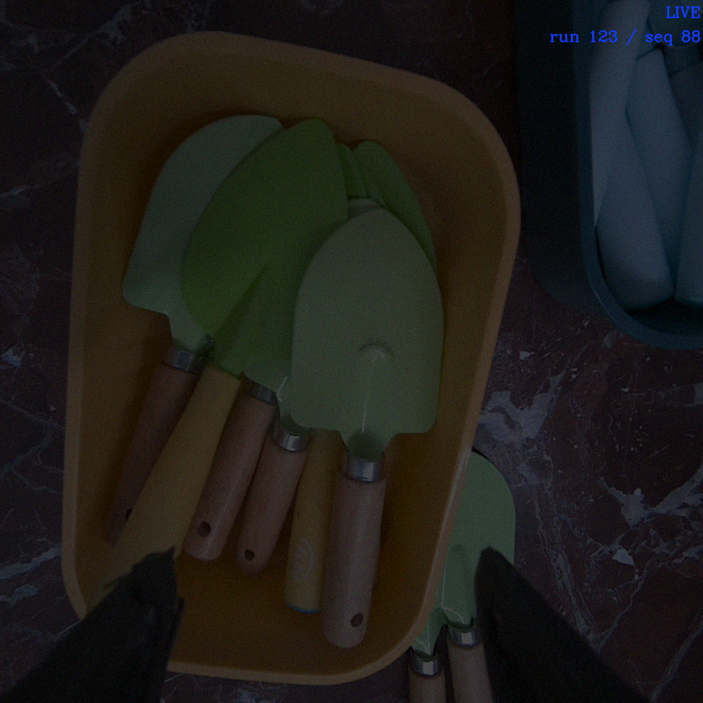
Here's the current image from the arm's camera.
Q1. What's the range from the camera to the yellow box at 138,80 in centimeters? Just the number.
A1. 14.0

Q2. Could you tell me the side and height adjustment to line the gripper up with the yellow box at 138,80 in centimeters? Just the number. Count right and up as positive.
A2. (-6.5, 10.5)

